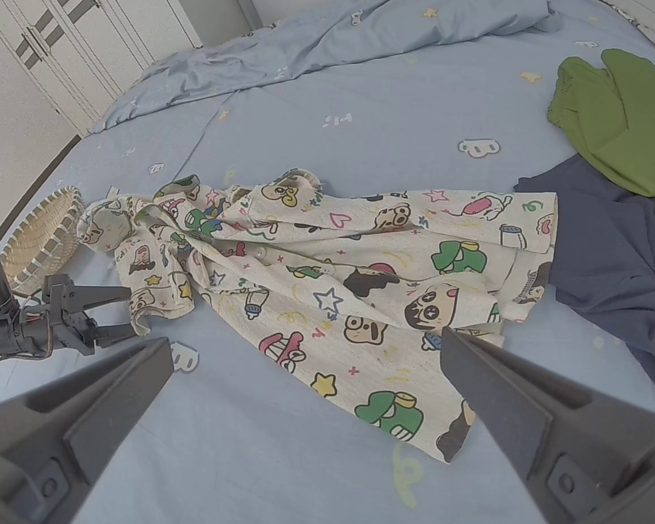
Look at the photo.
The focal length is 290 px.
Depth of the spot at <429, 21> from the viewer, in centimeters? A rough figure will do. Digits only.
47
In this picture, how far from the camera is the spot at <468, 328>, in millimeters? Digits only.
232
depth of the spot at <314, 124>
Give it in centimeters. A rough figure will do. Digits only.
46
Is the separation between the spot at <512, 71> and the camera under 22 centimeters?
No.
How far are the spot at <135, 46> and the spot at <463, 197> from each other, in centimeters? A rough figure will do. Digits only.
169
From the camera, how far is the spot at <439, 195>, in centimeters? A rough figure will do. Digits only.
30
